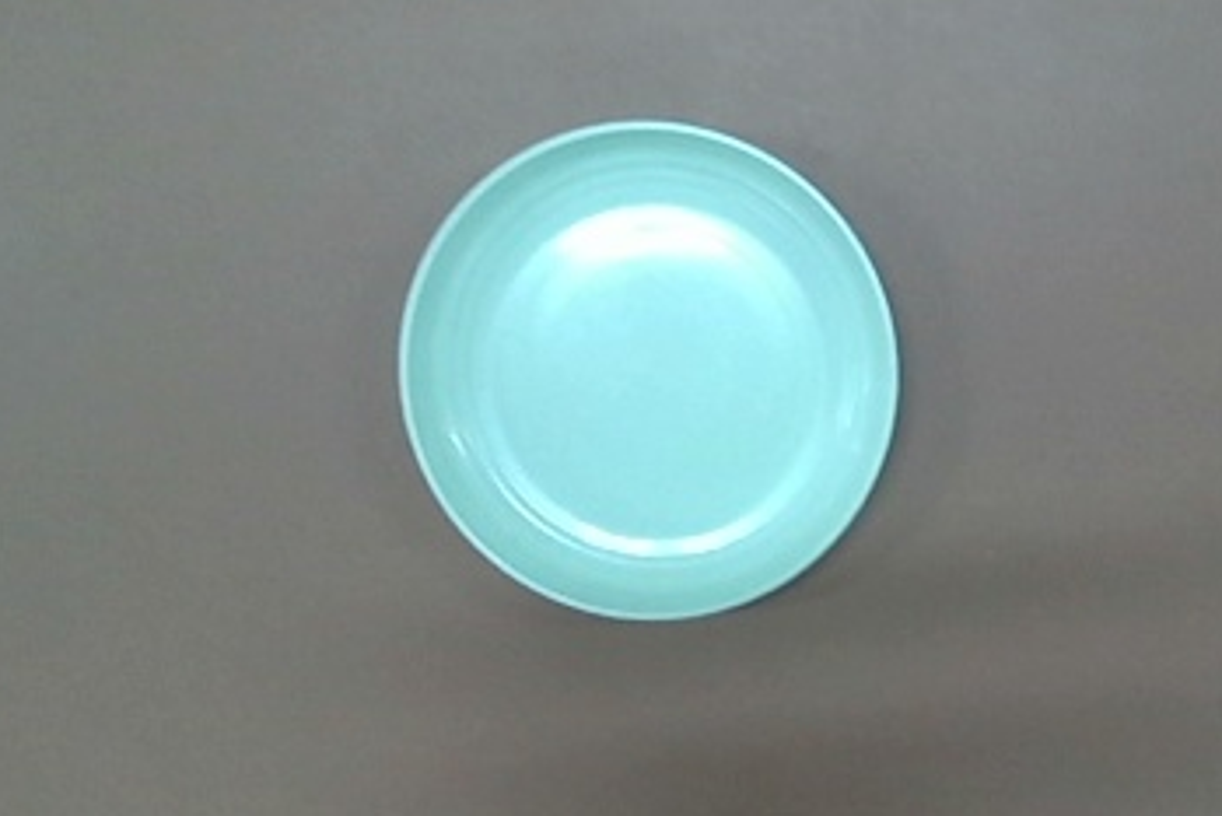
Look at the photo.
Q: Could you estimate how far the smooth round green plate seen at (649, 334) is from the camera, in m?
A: Its depth is about 0.556 metres.
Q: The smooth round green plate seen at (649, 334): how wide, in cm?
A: roughly 19.6 centimetres
